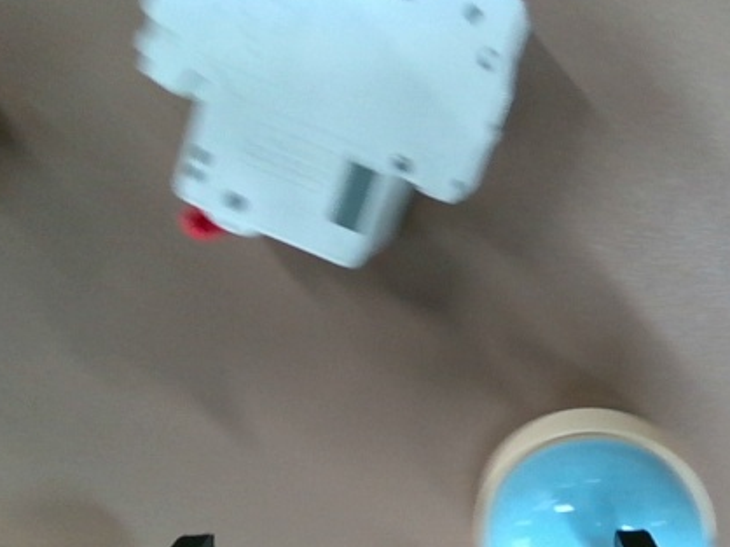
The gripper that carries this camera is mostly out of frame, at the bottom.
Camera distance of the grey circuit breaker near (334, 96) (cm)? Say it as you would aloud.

Fourteen centimetres

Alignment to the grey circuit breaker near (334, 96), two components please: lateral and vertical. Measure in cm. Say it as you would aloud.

Two centimetres left; ten centimetres up

